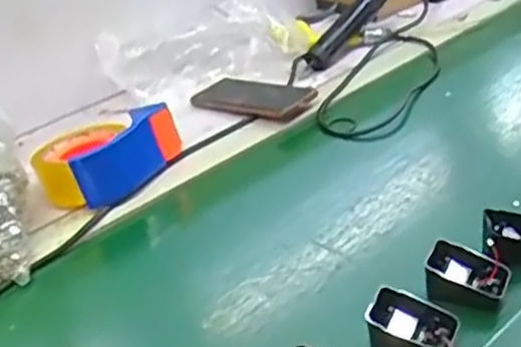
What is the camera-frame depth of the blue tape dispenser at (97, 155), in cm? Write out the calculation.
Edge pixels: (42, 188), (179, 134)
Real span across the line of sight ≈ 16.4 cm
Span in the image = √((179 - 42)² + (188 - 134)²) = 147 px
Focal length ≈ 730 px
Distance from the camera = focal length × real span / span in the image = 730 × 16.4 / 147 = 81.4 cm
